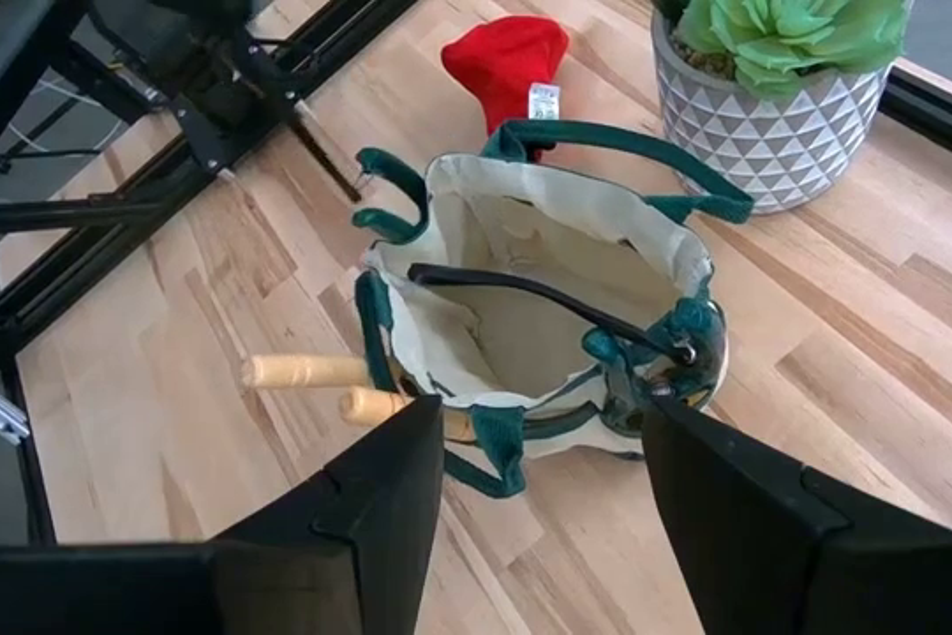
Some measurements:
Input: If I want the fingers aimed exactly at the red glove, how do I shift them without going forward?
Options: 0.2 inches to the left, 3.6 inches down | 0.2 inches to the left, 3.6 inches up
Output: 0.2 inches to the left, 3.6 inches up
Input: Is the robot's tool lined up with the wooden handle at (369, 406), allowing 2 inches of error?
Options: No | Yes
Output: No
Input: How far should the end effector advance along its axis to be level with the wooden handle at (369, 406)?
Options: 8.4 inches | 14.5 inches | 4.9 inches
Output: 4.9 inches
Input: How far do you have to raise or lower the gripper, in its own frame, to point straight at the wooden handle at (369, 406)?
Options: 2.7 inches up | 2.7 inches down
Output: 2.7 inches down
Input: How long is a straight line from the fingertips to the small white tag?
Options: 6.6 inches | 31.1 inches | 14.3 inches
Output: 14.3 inches
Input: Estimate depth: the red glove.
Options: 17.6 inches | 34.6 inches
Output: 17.6 inches
